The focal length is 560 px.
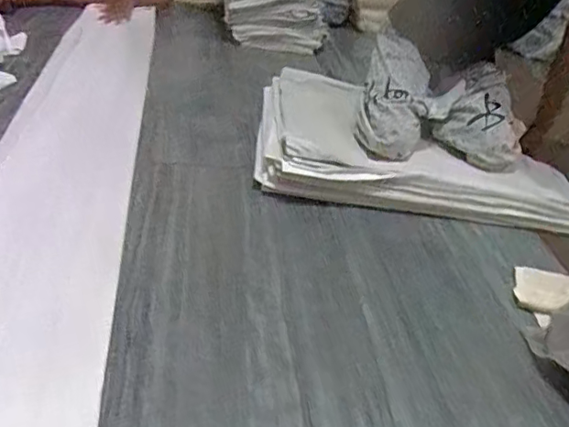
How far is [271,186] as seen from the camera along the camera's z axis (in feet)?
4.066

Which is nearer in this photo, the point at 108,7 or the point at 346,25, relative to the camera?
the point at 108,7

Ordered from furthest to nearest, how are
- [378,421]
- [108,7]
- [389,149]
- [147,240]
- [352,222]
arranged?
[108,7] → [389,149] → [352,222] → [147,240] → [378,421]

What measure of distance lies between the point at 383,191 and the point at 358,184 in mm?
61

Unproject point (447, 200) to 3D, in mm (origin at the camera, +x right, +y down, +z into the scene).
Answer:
(378, -31, 1303)

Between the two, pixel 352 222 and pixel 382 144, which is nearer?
pixel 352 222

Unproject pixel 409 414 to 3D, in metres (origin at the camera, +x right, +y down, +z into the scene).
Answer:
(0.177, 0.287, 0.798)

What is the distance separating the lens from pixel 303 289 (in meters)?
1.011

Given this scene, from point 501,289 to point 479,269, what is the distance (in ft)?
0.203

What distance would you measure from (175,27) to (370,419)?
202.4 cm

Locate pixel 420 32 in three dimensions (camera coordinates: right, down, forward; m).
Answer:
(0.368, -0.492, 1.524)

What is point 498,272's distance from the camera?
1151 mm

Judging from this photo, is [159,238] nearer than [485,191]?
Yes

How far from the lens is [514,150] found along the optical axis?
1.439m

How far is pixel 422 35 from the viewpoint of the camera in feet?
5.018

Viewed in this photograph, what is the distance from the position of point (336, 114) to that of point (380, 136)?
184 mm

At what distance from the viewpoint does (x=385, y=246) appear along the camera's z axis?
45.68 inches

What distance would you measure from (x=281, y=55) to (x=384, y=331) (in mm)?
1527

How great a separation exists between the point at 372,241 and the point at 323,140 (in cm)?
38.5

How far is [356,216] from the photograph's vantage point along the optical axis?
1.243m

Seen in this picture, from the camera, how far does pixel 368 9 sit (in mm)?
2515

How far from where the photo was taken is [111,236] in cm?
105.5

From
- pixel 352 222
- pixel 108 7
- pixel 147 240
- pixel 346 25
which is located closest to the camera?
pixel 147 240
